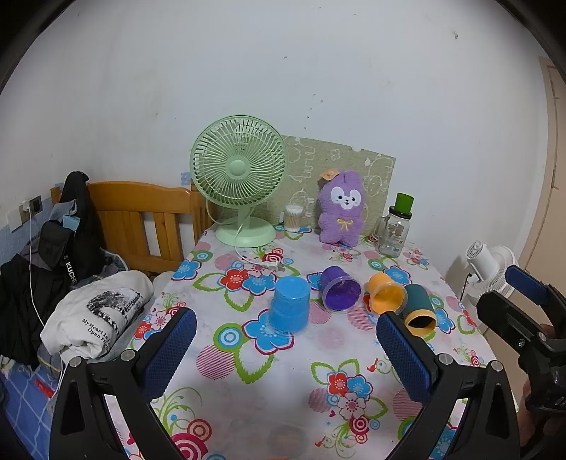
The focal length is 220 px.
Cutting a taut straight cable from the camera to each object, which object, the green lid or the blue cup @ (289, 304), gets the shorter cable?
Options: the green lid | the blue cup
the blue cup
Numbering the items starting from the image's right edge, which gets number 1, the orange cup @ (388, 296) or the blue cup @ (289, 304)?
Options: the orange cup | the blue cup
the orange cup
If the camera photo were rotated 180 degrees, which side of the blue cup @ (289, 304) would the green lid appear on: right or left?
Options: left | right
left
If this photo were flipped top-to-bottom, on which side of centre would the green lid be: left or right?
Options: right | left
right
